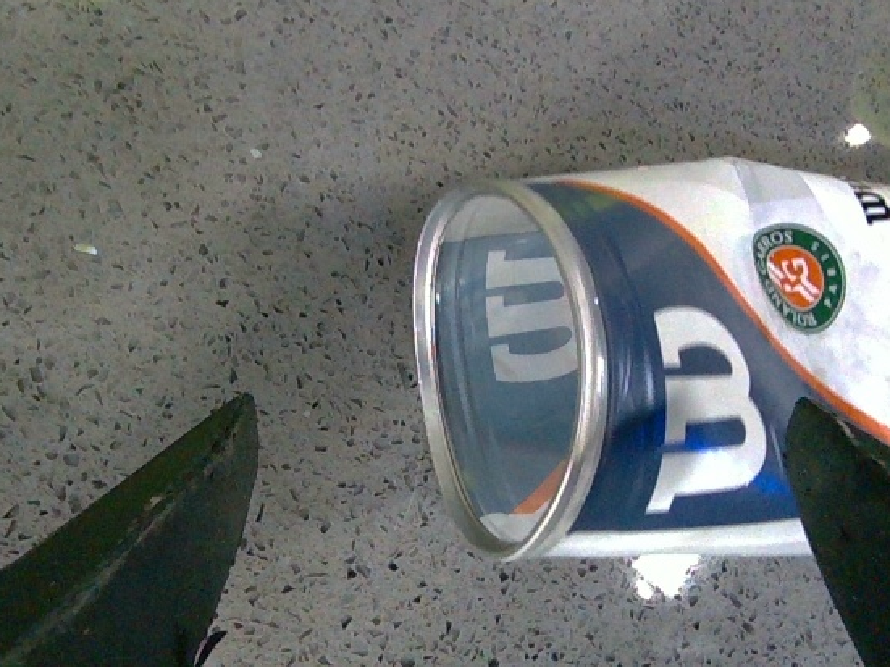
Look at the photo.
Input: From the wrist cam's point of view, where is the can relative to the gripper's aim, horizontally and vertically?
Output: Right by 2.1 centimeters, then up by 0.8 centimeters.
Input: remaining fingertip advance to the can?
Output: 1.6 centimeters.
